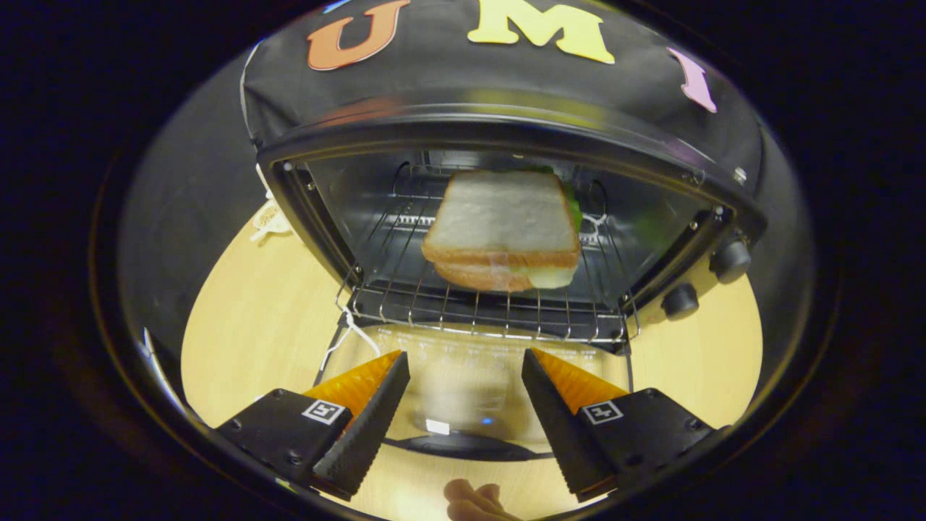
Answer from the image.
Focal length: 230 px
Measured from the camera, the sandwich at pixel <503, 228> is 14 cm away.
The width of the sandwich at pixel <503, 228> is 10 cm.
